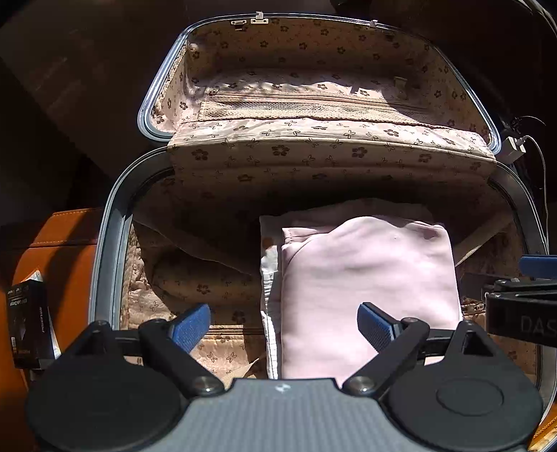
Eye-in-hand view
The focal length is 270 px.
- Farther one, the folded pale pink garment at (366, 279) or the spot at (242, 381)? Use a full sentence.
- Measured from the camera, the farther of the folded pale pink garment at (366, 279) and the spot at (242, 381) is the folded pale pink garment at (366, 279).
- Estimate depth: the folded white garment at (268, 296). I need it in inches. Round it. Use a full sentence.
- The camera is separated from the folded white garment at (268, 296) by 10 inches.
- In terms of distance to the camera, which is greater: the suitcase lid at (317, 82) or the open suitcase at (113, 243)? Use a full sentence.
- For the suitcase lid at (317, 82) versus the open suitcase at (113, 243), the deeper object is the suitcase lid.
